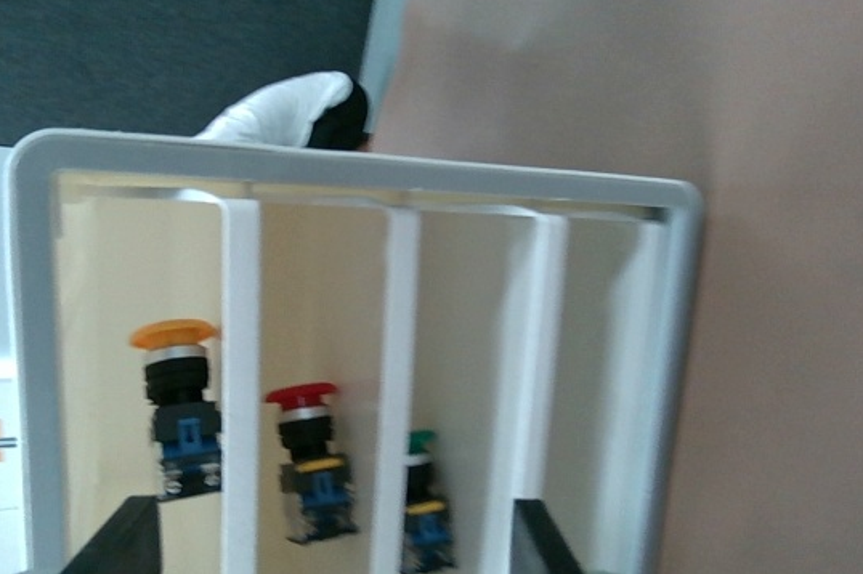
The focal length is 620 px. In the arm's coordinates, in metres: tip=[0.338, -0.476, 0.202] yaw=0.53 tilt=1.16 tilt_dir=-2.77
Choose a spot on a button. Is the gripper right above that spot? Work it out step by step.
Button: at (174, 392)
Going straight down, the gripper lands at: (817, 457)
Gap right in the image ≈ -0.139 m
Gap up in the image ≈ 0.027 m
Image right, in the arm's axes = (cos(yaw), sin(yaw)) = (cos(0.53), sin(0.53)) = (0.863, 0.506)
Image up, in the arm's axes = (-sin(yaw), cos(yaw)) = (-0.506, 0.863)
Move = gap right * image right + gap up * image up = -0.139 * (0.863, 0.506) + 0.027 * (-0.506, 0.863) = (-0.134, -0.047) m
New position = tip + move = (0.338, -0.476) + (-0.134, -0.047) = (0.204, -0.523) m
Distance to move = sqrt((-0.134)^2 + (-0.047)^2) = 0.142 m
Lined up (within 0.02 m)? 0.142 >= 0.02, so no
